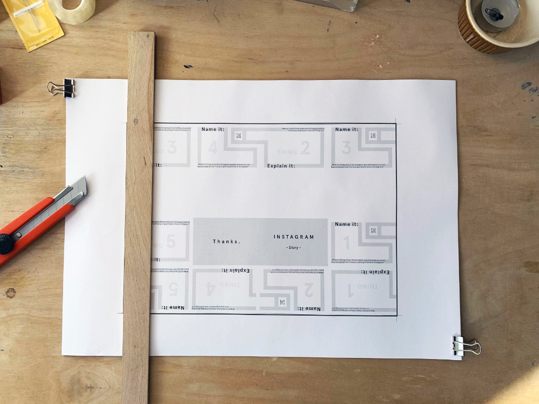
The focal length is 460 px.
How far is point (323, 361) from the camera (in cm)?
47.8
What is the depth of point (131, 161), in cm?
48.3
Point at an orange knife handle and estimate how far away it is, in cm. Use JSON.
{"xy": [25, 241], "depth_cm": 47.8}
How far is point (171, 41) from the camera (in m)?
0.500
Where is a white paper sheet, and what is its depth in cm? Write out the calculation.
Location: (275, 197)
Edges: (65, 225), (457, 209)
Span in the image = sqrt((457 - 65)**2 + (225 - 209)**2) = 392 px
True span ~ 41.9 cm
Distance = focal length * true span / span in the image = 460 * 41.9 / 392 = 49.2 cm
